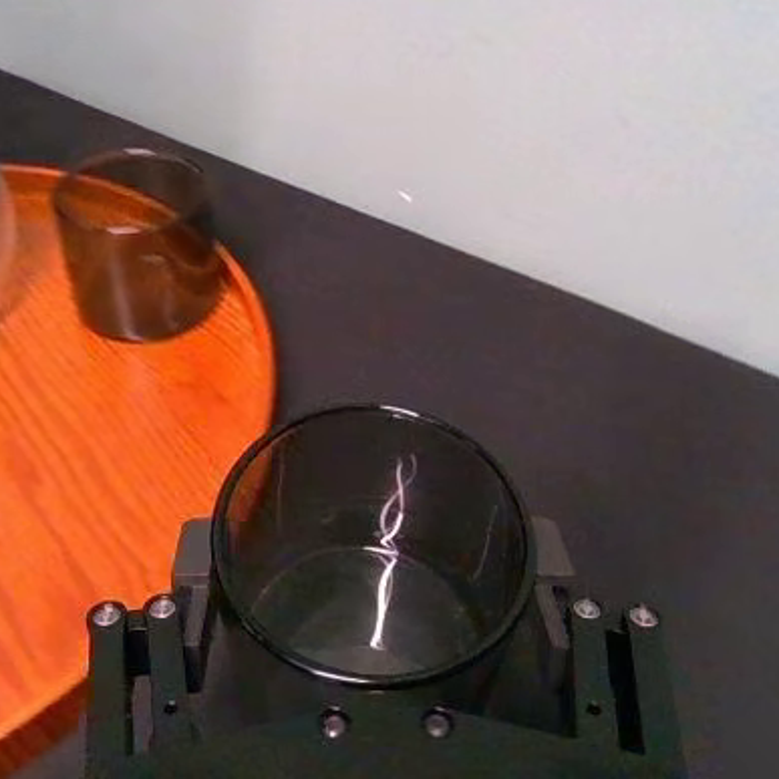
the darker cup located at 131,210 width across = 2.4 inches.
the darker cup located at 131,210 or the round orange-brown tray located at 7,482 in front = The round orange-brown tray.
